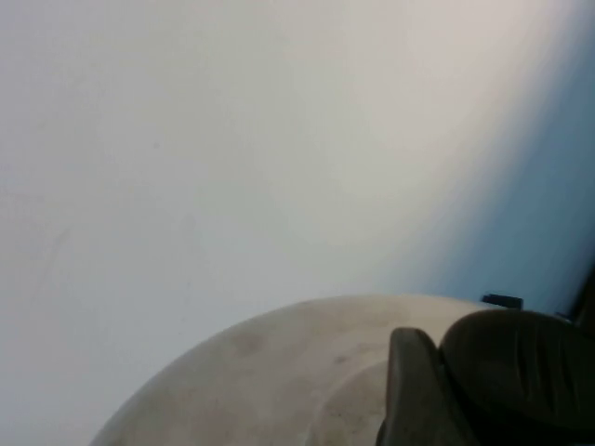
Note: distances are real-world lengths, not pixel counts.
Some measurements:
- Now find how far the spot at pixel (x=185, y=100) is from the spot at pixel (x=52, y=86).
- 0.084 meters
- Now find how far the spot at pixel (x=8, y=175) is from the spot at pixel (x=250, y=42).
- 0.182 meters
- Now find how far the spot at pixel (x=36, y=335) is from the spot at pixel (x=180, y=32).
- 0.230 meters
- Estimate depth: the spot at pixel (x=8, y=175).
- 0.345 meters
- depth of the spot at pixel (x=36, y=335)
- 0.389 meters
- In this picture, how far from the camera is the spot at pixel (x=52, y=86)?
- 0.342 meters
